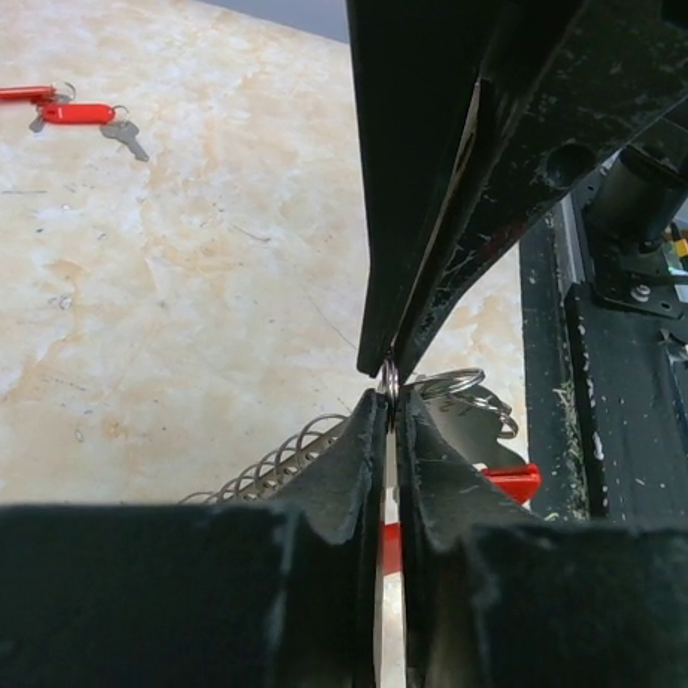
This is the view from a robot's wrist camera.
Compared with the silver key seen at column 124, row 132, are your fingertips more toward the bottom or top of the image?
bottom
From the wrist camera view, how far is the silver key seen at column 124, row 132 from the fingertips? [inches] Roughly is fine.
15
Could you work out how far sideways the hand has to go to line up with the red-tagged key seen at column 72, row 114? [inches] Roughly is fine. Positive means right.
-9
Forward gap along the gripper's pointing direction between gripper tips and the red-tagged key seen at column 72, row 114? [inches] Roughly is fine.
12
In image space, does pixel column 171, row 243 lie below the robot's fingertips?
no
